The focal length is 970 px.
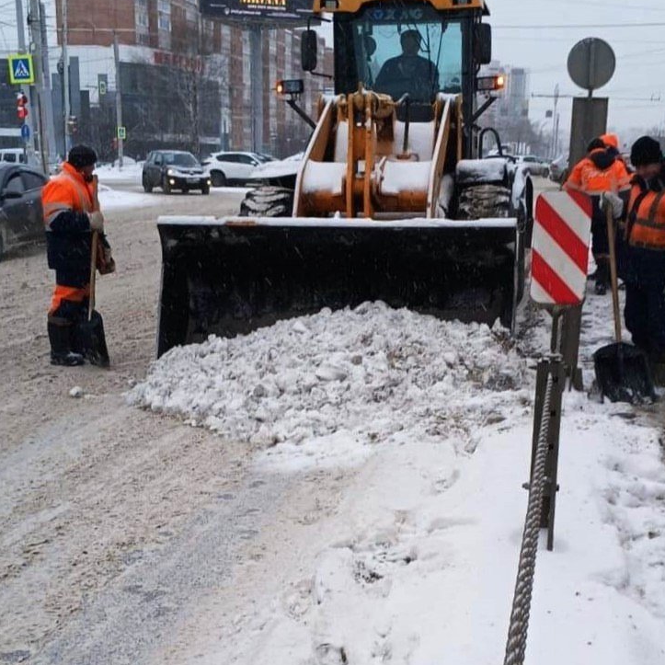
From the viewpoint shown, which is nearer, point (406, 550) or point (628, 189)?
point (406, 550)

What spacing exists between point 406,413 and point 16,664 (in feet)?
10.6

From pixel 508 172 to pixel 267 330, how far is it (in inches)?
123

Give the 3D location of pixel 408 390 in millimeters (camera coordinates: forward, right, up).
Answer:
(6589, 524, -396)

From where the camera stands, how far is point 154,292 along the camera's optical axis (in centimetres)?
1224

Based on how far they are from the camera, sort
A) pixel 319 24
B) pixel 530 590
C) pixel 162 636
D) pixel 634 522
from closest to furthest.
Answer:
pixel 530 590 < pixel 162 636 < pixel 634 522 < pixel 319 24

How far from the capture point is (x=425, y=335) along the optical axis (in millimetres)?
7132

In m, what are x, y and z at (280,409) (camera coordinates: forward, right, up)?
(6.45, -0.34, -0.51)

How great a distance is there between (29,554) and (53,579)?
1.04ft

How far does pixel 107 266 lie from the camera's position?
8.55 m

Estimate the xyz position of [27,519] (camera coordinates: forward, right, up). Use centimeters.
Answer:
(497, -154, -95)

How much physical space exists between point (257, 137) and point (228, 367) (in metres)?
60.6

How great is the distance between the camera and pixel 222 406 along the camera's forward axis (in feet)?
21.6

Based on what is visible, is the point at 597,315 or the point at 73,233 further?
the point at 597,315

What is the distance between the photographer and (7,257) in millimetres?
15894

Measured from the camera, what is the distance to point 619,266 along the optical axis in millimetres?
9253

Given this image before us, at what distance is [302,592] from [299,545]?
1.80ft

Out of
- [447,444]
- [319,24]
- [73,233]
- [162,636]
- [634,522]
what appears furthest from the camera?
[319,24]

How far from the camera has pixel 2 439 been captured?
629cm

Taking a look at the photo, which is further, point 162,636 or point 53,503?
point 53,503

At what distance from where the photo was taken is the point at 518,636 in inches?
88.3

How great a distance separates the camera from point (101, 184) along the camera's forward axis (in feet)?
132

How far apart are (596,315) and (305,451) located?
5.40 metres
